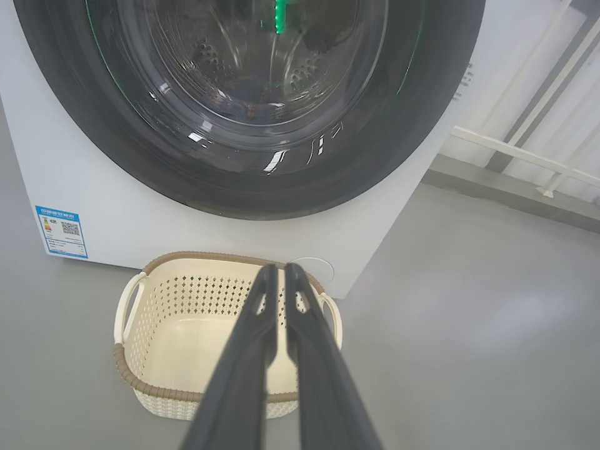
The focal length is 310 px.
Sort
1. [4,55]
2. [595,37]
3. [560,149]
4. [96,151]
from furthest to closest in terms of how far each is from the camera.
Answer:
[560,149] → [595,37] → [96,151] → [4,55]

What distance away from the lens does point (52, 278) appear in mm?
510

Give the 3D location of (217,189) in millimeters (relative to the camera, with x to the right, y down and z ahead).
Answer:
(-110, -47, 408)

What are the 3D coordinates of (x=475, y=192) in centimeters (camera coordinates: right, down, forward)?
(76.2, -14.0, 133.3)

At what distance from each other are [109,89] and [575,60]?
4.985ft

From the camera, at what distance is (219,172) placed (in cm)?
39.9

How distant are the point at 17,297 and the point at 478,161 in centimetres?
167.3

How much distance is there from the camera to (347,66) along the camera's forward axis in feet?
1.196

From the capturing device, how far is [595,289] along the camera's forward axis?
1054mm

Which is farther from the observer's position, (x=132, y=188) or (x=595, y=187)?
(x=595, y=187)

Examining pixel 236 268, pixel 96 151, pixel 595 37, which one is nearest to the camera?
pixel 96 151

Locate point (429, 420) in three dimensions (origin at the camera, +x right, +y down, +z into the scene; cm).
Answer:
(21.9, 33.3, 51.9)

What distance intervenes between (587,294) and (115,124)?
54.66 inches

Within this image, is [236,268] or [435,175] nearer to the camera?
[236,268]

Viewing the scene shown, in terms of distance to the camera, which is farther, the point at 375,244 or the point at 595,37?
the point at 595,37

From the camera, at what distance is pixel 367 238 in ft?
1.773

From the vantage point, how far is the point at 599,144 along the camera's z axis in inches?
50.61

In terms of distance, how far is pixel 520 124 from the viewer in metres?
1.268

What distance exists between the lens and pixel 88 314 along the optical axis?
1.596 ft

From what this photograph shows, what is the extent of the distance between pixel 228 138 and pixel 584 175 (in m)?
1.655

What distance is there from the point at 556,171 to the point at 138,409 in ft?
5.599

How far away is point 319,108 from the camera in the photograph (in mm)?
398

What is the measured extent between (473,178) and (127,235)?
1.344 meters
